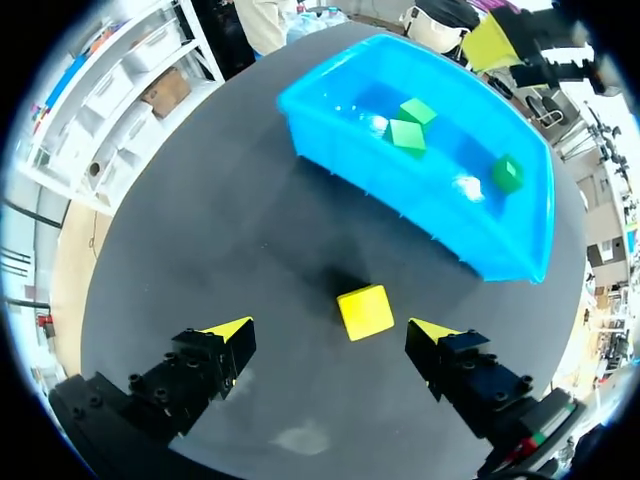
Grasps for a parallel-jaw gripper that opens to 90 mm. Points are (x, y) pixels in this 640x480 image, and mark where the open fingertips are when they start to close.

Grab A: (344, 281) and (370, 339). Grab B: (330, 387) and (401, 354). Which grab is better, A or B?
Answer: A

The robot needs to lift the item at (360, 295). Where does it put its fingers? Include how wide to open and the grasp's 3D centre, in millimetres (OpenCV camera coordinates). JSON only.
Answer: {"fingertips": [[327, 319], [393, 297]], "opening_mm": 53, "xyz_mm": [24, 49, 153]}

